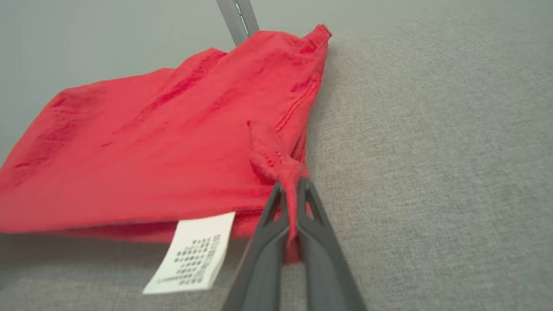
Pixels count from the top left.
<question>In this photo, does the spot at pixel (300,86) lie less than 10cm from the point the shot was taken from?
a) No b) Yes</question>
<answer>a</answer>
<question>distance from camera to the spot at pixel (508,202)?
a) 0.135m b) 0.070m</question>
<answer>a</answer>
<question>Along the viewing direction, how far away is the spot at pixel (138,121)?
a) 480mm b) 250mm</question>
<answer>b</answer>
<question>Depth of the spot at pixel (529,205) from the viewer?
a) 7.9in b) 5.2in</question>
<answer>b</answer>
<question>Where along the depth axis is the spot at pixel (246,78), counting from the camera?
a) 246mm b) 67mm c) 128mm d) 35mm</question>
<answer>a</answer>
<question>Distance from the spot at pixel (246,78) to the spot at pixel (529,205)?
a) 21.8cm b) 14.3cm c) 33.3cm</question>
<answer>a</answer>
